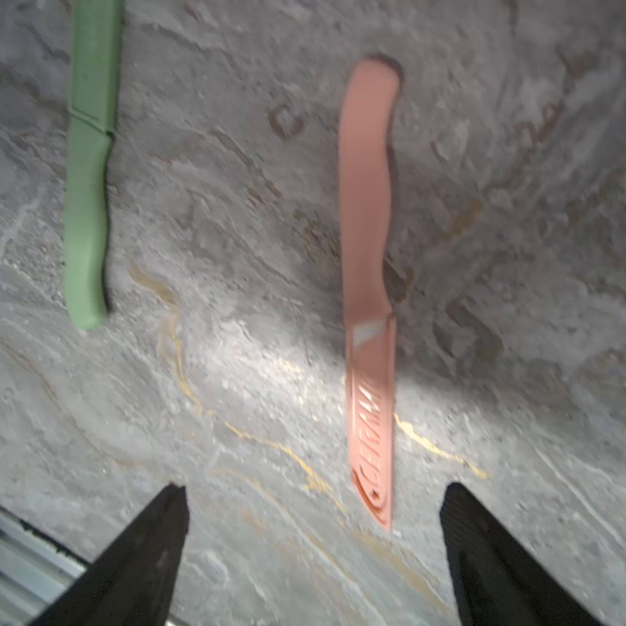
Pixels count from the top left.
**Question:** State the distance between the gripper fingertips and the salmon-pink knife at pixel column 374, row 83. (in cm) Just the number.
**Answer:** 13.0

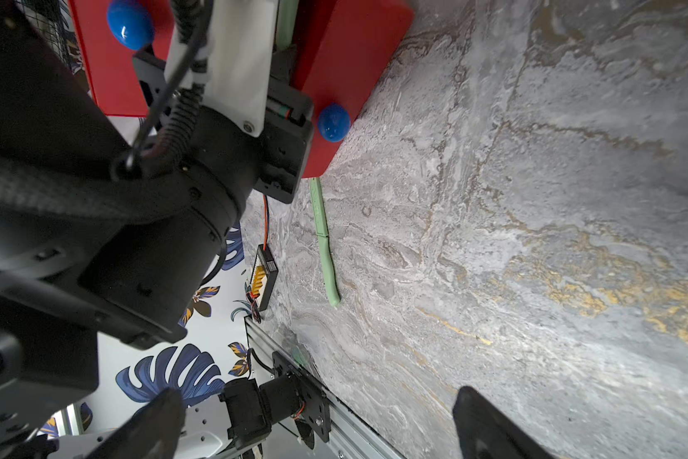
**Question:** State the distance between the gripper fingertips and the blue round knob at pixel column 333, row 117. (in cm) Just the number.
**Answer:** 21.8

